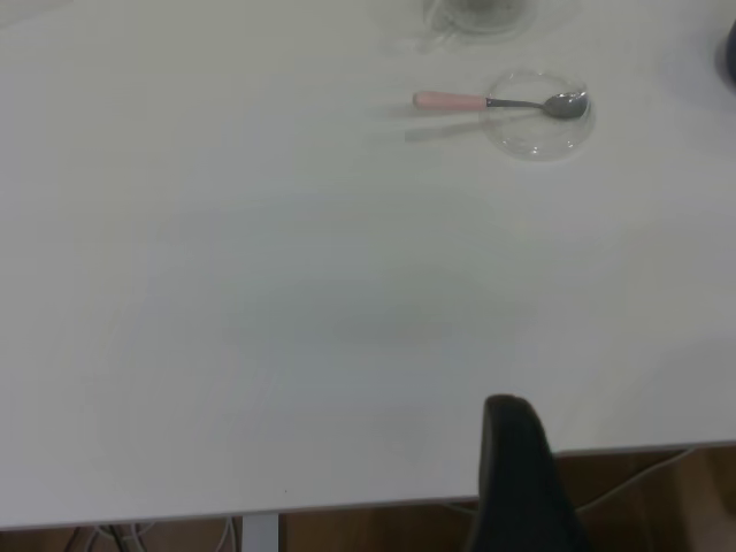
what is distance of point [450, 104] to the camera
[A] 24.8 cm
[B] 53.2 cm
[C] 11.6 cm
[B] 53.2 cm
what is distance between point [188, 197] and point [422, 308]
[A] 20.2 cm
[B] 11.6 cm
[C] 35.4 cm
[A] 20.2 cm
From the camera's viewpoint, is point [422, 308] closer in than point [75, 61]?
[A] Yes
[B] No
[A] Yes
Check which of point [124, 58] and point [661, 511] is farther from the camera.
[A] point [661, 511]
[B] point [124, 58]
[A] point [661, 511]
